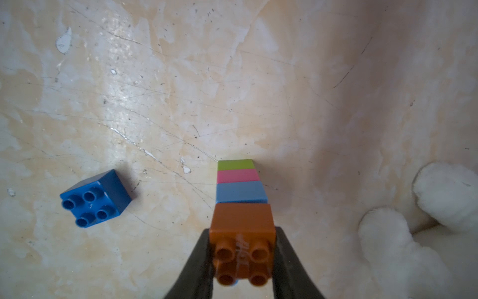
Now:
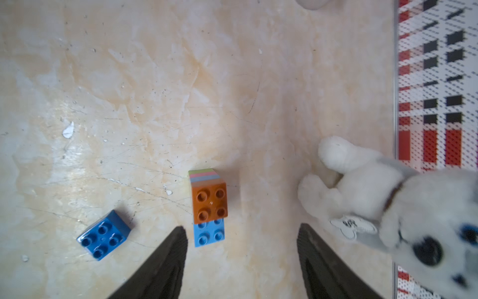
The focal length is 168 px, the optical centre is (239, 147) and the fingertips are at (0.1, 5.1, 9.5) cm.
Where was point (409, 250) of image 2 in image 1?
out of view
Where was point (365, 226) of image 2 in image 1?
out of view
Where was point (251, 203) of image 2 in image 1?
[290, 217]
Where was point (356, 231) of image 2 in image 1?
out of view
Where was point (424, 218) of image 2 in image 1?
out of view
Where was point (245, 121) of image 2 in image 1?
[322, 100]
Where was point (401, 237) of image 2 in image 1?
out of view
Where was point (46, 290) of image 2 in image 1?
[34, 232]
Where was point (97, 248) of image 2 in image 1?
[83, 214]
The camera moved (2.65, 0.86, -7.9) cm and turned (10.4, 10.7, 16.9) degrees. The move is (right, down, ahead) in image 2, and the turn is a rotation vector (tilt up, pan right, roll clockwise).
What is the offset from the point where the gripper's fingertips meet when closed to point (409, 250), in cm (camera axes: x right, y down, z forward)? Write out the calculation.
In image 1: out of view, so can't triangulate
Depth ≈ 14.5 cm
Right of the camera ≈ 14.7 cm
Down from the camera ≈ 8.4 cm
From the fingertips = (right, down, depth) − fingertips = (14.7, 8.4, 14.5) − (0.1, 5.1, 9.5) = (14.6, 3.3, 5.0) cm
Between the fingers? no
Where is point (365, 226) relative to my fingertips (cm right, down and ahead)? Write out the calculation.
In image 1: out of view, so can't triangulate
Depth ≈ 19.3 cm
Right of the camera ≈ 14.5 cm
Down from the camera ≈ 8.5 cm
From the fingertips = (right, down, depth) − fingertips = (14.5, 8.5, 19.3) − (0.1, 5.1, 9.5) = (14.4, 3.4, 9.8) cm
Between the fingers? no
